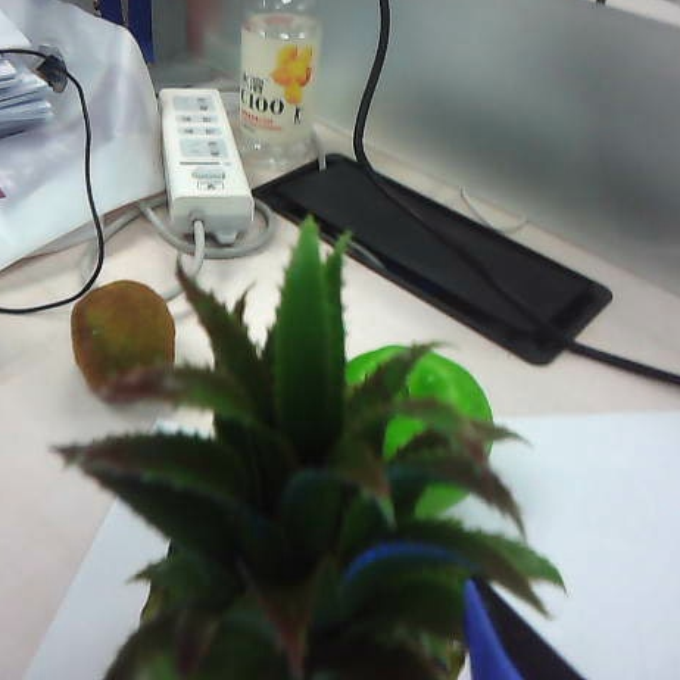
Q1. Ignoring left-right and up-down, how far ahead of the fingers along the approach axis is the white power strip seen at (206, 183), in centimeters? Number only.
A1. 38.7

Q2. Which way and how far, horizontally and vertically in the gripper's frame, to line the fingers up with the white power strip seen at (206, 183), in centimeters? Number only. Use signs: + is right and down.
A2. (-4.1, 7.8)

